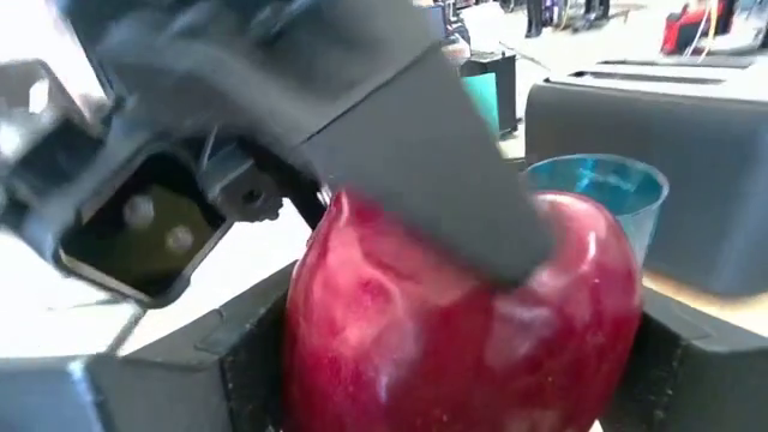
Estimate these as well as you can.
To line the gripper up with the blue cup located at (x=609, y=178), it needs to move 5.9 inches to the right.
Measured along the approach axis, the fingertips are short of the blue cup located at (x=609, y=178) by 6.8 inches.
